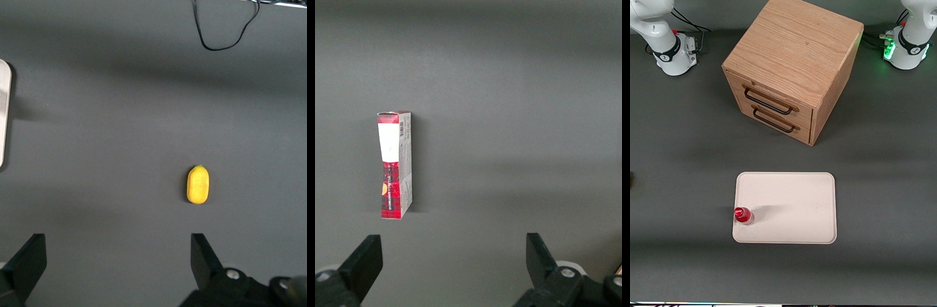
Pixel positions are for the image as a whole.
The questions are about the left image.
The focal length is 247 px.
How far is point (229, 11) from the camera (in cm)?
55.0
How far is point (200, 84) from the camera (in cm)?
56.4
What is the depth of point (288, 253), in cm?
59.5
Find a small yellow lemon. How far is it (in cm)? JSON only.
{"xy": [198, 184], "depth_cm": 53.7}
